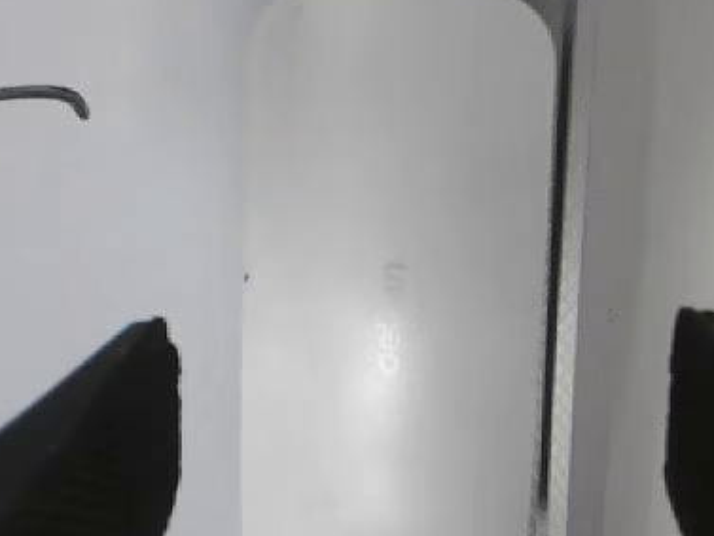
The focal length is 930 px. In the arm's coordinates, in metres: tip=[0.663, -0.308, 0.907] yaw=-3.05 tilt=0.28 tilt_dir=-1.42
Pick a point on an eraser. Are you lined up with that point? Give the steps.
Eraser: at (396, 296)
Where the gripper would land: (418, 241)
Offset right in the picture: about -0.004 m
Offset up in the picture: about -0.013 m
Picture right, in the arm's axes = (cos(yaw), sin(yaw)) = (cos(-3.05), sin(-3.05)) = (-0.996, -0.091)
Picture up, in the arm's axes = (-sin(yaw), cos(yaw)) = (0.091, -0.996)
Move = offset right * picture right + offset up * picture up = -0.004 * (-0.996, -0.091) + (-0.013) * (0.091, -0.996) = (0.003, 0.013) m
New position = tip + move = (0.663, -0.308) + (0.003, 0.013) = (0.666, -0.295) m
Length of the move = sqrt(0.003^2 + 0.013^2) = 0.013 m
Lined up (within 0.02 m)? 0.013 < 0.02, so yes
